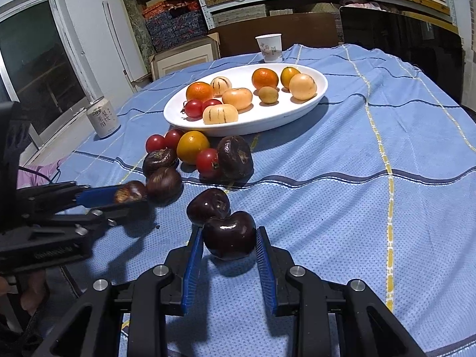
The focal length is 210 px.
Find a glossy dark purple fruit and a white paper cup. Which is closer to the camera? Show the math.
Glossy dark purple fruit: pixel (229, 238), depth: about 11.2 cm
White paper cup: pixel (270, 43), depth: about 45.6 cm
Compare the depths: 11.2 < 45.6
Closer to the camera: glossy dark purple fruit
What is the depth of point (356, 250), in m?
0.112
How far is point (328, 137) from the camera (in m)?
0.202
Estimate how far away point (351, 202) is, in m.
0.139
